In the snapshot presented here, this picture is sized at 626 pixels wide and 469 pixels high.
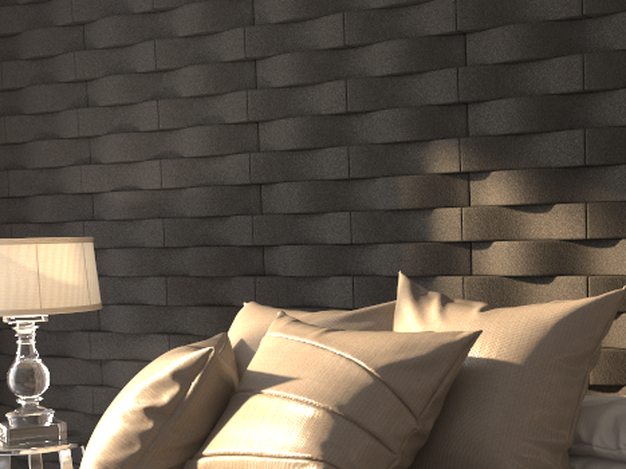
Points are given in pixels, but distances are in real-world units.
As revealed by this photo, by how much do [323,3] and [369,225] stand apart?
2.30 ft

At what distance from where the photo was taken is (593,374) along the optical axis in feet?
10.2

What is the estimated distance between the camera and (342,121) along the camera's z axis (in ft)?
12.1

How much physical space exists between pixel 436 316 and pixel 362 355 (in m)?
0.31

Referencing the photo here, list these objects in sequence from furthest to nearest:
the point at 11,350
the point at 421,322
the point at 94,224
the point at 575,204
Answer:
the point at 11,350, the point at 94,224, the point at 575,204, the point at 421,322

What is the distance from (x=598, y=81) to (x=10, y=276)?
181cm

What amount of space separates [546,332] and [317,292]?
129cm

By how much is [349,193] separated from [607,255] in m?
0.90

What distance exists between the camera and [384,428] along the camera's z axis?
2.45 m

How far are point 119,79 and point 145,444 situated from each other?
1912mm

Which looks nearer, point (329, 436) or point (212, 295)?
point (329, 436)

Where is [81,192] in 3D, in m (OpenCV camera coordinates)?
(-0.81, -0.14, 4.40)

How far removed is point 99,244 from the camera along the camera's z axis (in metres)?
4.37

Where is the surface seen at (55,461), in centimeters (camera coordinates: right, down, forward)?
(-96, 86, 460)

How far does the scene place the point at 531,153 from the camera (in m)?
3.28

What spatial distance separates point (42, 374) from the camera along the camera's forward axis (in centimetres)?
384

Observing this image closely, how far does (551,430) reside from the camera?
99.7 inches

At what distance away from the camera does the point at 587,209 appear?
3128 millimetres

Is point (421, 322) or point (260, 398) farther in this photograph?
point (421, 322)

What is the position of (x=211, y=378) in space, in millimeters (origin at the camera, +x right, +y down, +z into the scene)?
(-220, 316, 2628)

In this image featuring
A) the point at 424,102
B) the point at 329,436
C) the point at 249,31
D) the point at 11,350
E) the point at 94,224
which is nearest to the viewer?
the point at 329,436

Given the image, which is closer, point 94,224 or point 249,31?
point 249,31

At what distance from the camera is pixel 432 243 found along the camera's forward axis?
3468mm
